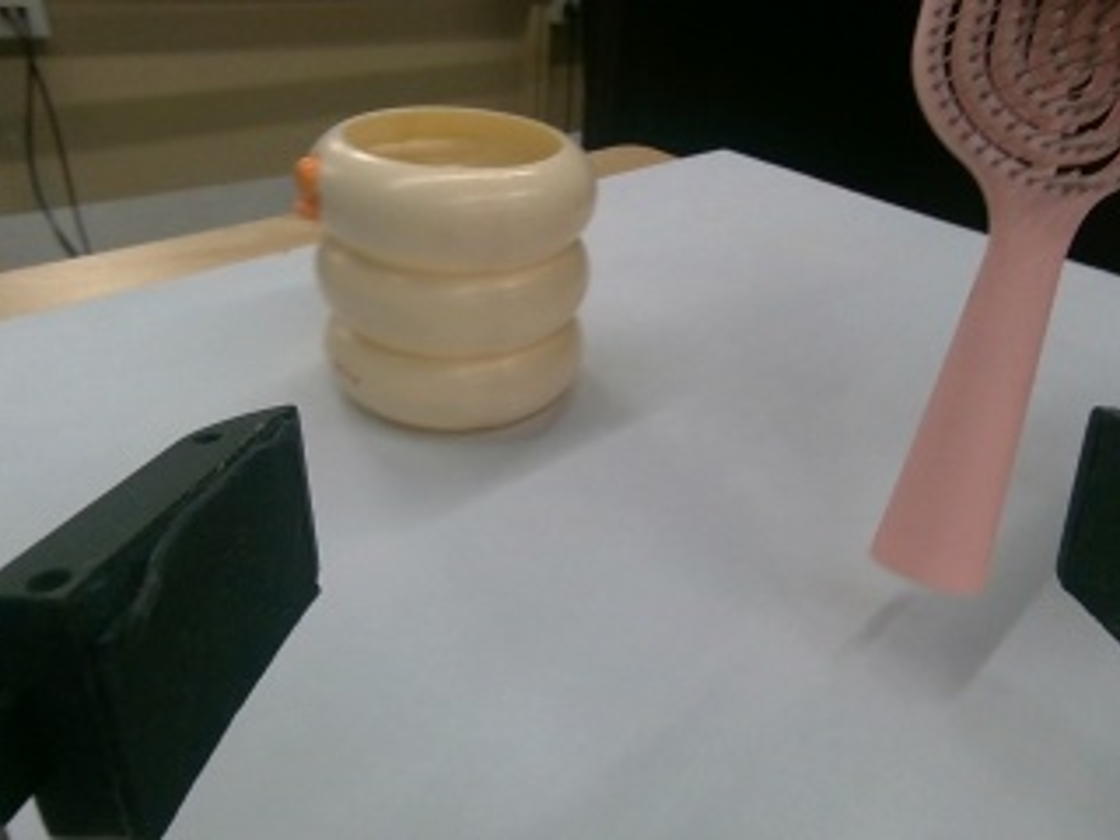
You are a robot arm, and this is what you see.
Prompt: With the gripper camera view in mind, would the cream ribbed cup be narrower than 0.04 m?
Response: Nope.

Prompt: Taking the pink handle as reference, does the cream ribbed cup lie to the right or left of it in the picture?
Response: Left.

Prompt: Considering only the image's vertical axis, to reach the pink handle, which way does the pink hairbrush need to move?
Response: Down.

